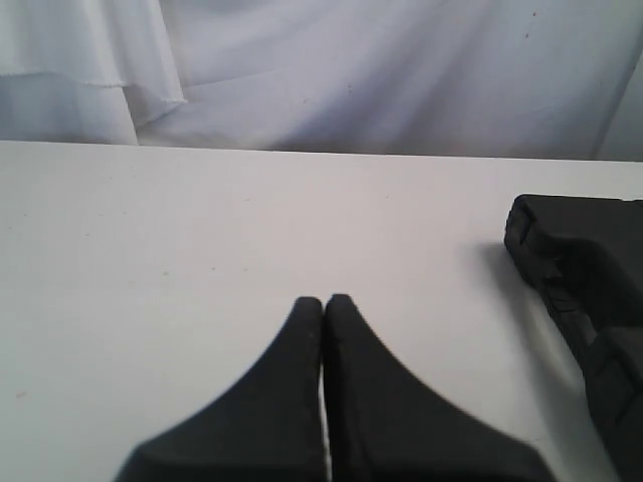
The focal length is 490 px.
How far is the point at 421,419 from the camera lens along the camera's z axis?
0.066 meters

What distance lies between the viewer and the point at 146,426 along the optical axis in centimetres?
31.6

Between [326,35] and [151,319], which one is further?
[326,35]

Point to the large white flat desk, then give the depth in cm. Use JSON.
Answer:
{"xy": [152, 252], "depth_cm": 48.0}

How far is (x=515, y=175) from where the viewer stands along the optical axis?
25.13 inches

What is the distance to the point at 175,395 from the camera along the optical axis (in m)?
0.337

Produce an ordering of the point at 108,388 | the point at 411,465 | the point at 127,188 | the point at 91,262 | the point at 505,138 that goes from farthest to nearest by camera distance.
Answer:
1. the point at 505,138
2. the point at 127,188
3. the point at 91,262
4. the point at 108,388
5. the point at 411,465

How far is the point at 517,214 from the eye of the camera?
0.460m

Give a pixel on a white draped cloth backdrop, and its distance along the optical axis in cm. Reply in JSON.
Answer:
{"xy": [382, 70], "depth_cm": 79.6}

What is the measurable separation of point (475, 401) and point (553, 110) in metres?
0.666

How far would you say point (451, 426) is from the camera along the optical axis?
64 mm

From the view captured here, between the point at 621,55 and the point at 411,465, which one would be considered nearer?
the point at 411,465

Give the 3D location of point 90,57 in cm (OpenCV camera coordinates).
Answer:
(-34.3, -24.2, 74.9)

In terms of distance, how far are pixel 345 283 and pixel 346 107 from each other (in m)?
0.451

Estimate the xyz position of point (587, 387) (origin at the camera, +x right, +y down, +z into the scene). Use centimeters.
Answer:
(17.0, 10.7, 31.8)

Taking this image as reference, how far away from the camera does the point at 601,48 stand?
79.9 centimetres

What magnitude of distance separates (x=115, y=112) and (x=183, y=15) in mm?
193

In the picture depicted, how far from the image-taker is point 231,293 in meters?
0.428

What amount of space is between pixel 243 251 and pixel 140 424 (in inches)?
7.75
